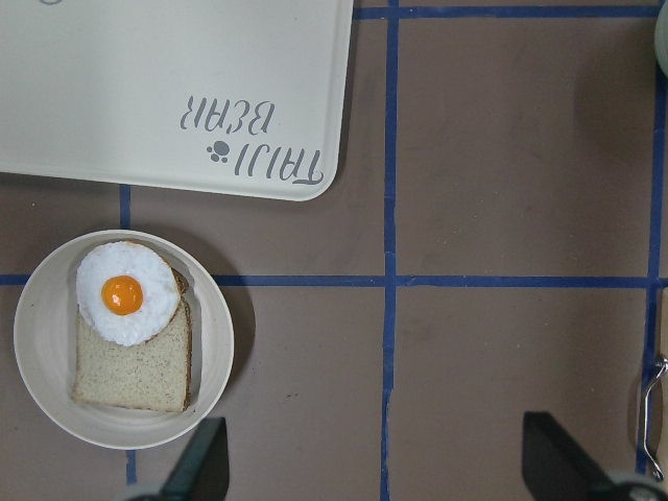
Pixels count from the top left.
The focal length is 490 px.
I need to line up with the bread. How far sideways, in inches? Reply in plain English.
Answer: 7.3 inches to the left.
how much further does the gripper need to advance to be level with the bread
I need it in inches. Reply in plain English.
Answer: 10.8 inches more.
